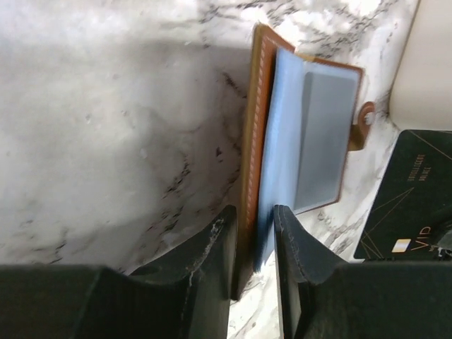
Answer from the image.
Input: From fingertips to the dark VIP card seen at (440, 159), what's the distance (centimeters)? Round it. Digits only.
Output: 9
